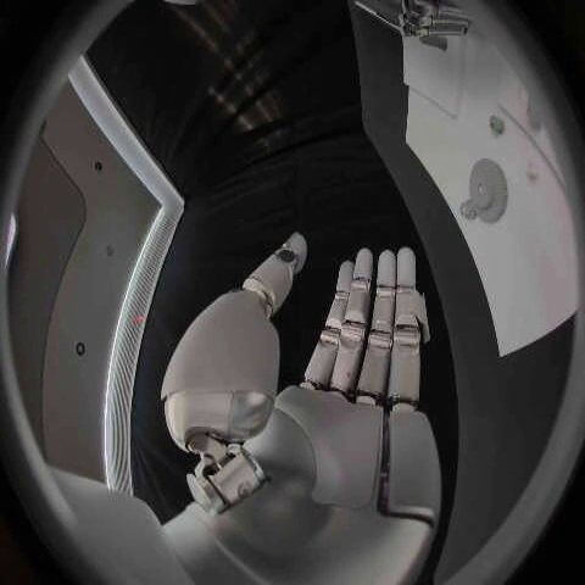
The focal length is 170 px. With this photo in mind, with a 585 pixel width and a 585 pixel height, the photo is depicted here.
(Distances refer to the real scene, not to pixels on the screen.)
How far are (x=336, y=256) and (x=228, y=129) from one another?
1.349 metres

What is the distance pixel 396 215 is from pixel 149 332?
199.7 centimetres

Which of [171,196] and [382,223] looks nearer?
[382,223]

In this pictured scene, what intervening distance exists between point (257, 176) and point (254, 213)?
41.3 cm

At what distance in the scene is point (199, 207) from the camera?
1.500 meters

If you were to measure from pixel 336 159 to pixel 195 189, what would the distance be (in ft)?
5.147

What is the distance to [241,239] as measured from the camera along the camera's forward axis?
108.3cm

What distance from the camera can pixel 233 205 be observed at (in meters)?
1.273

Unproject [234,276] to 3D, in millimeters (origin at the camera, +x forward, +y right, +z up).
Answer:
(992, -372, 89)

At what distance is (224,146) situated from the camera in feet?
4.211

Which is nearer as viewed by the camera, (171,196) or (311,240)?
(311,240)

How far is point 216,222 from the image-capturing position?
4.179 ft

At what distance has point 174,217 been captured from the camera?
1479 mm

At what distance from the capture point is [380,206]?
2.716 ft

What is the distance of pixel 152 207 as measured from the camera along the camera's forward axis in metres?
1.218

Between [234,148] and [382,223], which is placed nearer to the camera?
[382,223]

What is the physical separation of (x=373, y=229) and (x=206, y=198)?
1.624 meters

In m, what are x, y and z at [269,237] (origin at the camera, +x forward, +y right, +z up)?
(1.003, -0.154, 0.282)

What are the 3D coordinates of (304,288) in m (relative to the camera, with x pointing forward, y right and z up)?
(0.818, 0.045, 0.023)

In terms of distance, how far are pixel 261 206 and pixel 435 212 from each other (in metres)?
1.101

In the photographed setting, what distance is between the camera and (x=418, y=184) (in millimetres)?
289
